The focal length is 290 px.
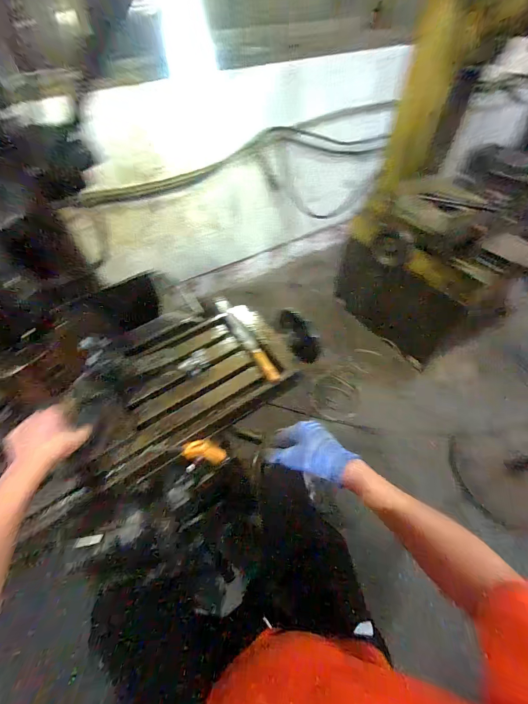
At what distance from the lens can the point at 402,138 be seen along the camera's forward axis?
128.3 cm

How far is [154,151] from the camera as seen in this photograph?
4.269 ft

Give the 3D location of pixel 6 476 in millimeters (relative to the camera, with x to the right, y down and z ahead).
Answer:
(-318, 154, 353)

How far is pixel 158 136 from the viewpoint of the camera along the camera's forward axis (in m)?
1.281

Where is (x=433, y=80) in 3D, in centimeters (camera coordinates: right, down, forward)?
(65.5, -105.0, 110.7)

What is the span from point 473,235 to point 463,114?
55.7 cm

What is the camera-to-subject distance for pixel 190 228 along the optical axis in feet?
5.452

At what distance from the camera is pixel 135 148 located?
1.230 meters

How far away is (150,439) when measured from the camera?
523 mm

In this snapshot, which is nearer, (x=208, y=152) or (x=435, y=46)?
(x=435, y=46)

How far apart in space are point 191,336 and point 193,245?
4.047ft

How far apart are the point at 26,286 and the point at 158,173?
4.211ft

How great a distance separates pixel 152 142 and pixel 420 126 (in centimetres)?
116.2

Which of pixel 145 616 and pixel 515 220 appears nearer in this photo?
pixel 145 616

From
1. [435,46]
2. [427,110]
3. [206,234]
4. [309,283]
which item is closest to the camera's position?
[435,46]

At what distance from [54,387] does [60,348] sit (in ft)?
0.190

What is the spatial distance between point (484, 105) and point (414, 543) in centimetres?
154.2

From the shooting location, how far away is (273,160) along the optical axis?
1.656m

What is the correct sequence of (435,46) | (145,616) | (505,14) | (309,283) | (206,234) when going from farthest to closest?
1. (309,283)
2. (206,234)
3. (435,46)
4. (505,14)
5. (145,616)

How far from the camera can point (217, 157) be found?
1535 millimetres

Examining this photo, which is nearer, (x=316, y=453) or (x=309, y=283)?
(x=316, y=453)

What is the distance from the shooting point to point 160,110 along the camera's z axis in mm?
1224

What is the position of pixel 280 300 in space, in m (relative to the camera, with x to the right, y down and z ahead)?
(0.117, -0.373, 2.073)
